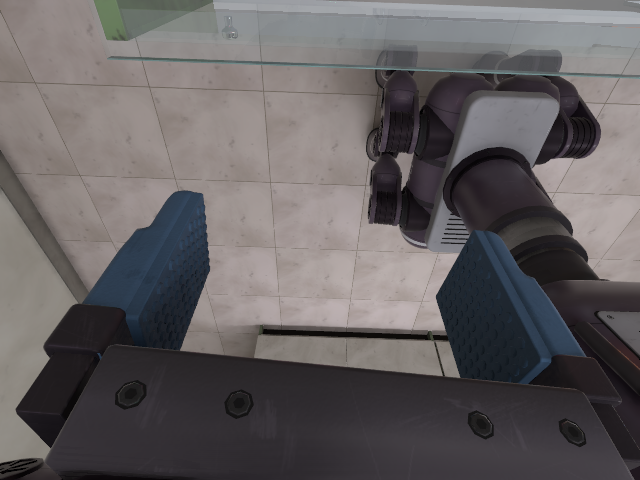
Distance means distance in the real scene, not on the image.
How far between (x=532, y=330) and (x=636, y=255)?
2268 mm

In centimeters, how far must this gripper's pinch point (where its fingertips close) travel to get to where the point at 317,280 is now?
179.4

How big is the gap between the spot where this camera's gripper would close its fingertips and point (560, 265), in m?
0.537

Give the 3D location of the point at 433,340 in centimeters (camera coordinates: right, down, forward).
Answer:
(71.1, 62.9, 214.0)

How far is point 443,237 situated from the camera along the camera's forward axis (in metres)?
0.918

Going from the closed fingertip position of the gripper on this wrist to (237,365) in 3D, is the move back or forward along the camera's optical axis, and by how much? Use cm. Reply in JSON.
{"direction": "back", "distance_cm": 6.8}

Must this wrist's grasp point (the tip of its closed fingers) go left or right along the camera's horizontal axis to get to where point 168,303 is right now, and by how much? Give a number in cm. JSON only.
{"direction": "left", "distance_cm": 4.7}

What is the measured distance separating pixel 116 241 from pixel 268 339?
1.004 m

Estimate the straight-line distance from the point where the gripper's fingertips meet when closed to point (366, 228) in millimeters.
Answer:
1550

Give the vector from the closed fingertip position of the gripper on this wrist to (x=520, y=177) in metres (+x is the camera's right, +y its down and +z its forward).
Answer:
(0.398, -0.130, 0.555)

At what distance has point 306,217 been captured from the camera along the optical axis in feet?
5.343

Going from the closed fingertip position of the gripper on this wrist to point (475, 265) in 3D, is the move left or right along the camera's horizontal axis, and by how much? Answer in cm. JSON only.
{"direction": "right", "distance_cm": 4.9}

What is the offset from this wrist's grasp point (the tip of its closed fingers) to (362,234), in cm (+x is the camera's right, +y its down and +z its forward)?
(20.5, -3.1, 155.8)

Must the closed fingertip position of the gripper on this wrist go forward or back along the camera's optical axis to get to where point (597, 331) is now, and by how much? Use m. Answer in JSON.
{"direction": "forward", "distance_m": 0.194}

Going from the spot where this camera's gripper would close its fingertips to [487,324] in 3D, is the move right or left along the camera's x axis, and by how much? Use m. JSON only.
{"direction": "right", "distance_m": 0.047}

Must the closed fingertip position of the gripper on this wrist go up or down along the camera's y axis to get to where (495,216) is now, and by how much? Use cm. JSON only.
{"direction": "up", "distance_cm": 4.8}

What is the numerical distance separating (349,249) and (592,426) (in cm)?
169.4

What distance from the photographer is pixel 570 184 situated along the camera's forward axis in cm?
148.2

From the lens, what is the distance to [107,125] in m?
1.355

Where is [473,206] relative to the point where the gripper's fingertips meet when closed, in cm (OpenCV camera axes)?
(31.0, -7.3, 57.0)
